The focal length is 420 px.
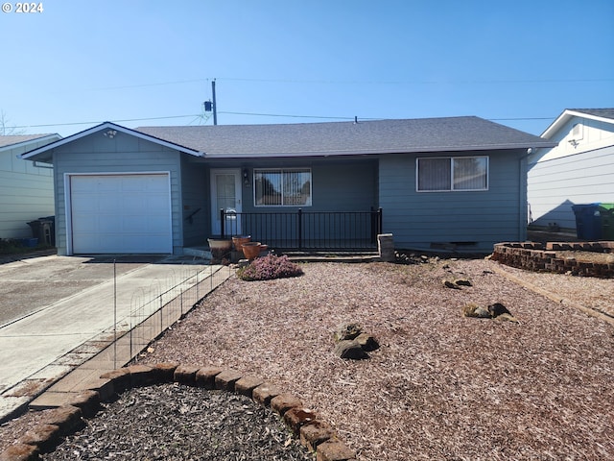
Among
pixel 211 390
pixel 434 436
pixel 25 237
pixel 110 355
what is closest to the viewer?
pixel 434 436

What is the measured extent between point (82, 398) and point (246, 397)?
40.6 inches

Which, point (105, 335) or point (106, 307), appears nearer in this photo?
point (105, 335)

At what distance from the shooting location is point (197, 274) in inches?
302

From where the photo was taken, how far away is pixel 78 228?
10680 mm

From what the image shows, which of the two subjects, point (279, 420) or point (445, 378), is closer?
point (279, 420)

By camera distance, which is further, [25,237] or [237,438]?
[25,237]

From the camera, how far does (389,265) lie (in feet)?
27.3

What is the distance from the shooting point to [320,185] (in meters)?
11.5

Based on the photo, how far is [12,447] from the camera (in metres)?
2.16

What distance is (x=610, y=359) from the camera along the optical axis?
3354 mm

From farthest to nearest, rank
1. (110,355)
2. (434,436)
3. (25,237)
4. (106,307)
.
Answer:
1. (25,237)
2. (106,307)
3. (110,355)
4. (434,436)

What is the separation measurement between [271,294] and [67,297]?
295cm

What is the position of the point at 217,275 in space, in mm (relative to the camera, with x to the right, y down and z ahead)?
(-1641, 816, 7605)

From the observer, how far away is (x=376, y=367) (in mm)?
3248

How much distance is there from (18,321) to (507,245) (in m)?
8.53

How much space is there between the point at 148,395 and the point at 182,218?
7886 millimetres

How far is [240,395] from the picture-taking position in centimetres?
285

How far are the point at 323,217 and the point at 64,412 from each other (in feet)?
30.5

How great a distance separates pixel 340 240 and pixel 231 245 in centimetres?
278

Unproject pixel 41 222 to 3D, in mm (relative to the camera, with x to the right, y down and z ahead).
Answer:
(-8830, -271, 13836)

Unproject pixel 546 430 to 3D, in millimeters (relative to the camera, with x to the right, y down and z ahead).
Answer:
(1360, 1136, 2361)

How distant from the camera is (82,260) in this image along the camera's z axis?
31.9 ft
